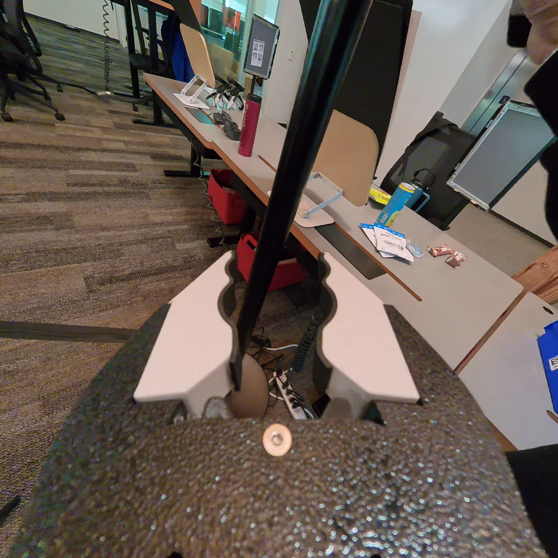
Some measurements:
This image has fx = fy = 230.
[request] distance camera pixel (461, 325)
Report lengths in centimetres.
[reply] 62.5
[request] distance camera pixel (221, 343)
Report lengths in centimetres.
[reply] 7.7
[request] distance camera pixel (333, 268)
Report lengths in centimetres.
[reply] 11.7
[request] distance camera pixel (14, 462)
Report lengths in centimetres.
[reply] 72.2
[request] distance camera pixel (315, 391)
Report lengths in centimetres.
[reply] 115.1
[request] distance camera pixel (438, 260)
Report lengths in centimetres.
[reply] 85.7
